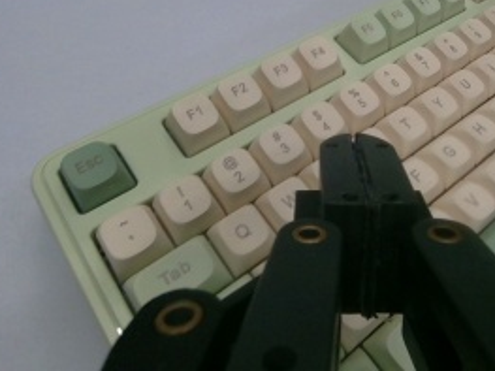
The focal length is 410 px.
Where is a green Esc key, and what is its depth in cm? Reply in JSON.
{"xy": [95, 172], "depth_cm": 13.0}
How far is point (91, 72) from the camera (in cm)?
20.5
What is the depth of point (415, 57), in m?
0.179
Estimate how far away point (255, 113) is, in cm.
15.7
